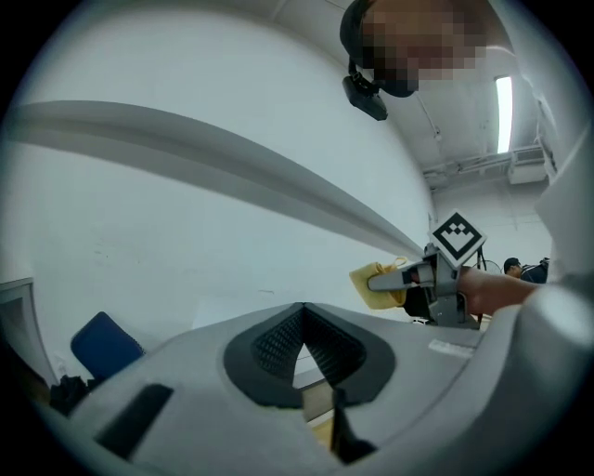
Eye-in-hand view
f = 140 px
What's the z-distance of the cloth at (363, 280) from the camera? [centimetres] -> I'd estimate 24.1 cm.
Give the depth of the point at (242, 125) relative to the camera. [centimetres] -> It's about 38.3 cm away.
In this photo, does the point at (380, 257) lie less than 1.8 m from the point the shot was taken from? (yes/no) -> Yes.
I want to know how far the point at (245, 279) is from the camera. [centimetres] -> Depth: 52.7 cm.
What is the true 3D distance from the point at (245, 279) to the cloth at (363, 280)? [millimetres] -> It's about 447 mm.
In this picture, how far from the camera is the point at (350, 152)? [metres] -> Roughly 0.689 m.
